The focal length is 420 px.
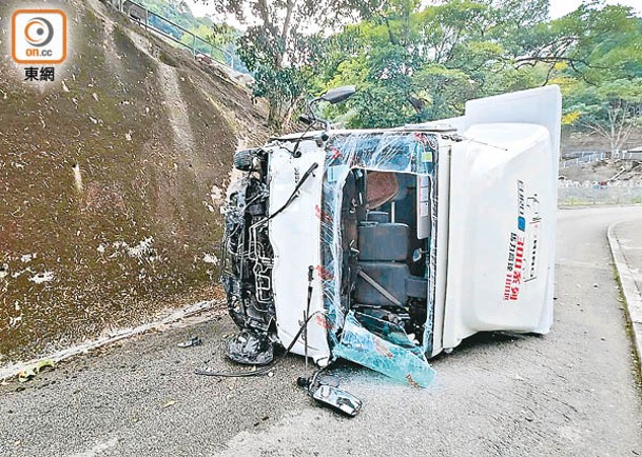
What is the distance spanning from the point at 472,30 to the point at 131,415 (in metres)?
16.4

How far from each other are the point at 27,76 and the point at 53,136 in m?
0.68

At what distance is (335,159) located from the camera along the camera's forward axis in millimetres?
2479

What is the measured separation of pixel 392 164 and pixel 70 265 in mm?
2532

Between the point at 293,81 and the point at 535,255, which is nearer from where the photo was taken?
the point at 535,255

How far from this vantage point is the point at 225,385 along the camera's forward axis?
2455 millimetres

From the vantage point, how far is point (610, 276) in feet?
17.1

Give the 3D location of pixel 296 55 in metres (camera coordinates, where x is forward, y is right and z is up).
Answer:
(7.86, -0.45, 3.22)

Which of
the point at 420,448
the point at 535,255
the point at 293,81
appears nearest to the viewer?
the point at 420,448

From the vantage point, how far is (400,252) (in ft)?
9.09

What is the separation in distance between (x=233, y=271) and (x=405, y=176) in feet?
4.41

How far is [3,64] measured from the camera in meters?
3.55

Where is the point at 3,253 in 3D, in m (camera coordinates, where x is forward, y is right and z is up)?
(2.87, -2.15, -0.17)

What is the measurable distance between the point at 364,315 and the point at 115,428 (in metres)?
1.51

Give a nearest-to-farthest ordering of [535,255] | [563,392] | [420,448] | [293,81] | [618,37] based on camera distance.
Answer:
[420,448] < [563,392] < [535,255] < [293,81] < [618,37]

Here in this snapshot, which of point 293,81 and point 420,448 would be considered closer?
point 420,448

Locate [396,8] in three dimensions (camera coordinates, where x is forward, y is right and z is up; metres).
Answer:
(14.08, 2.53, 7.31)

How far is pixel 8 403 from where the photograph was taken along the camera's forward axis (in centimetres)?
231

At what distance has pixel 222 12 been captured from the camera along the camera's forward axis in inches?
308

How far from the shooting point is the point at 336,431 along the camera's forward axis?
2041 millimetres

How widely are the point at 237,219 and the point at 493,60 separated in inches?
600

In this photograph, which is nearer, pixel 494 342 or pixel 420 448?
pixel 420 448

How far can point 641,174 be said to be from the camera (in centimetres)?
2958
